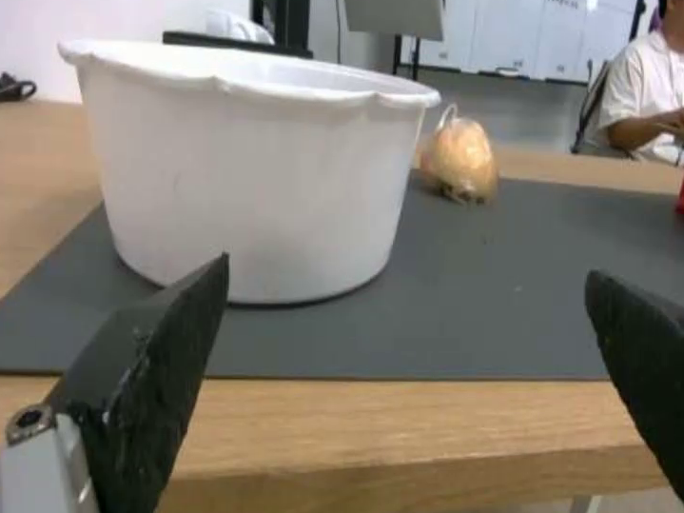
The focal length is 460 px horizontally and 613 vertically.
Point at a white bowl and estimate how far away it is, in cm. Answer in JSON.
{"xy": [270, 160], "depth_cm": 23.4}
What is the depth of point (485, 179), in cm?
49.0
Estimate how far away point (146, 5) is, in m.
0.702
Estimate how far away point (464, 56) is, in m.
2.896
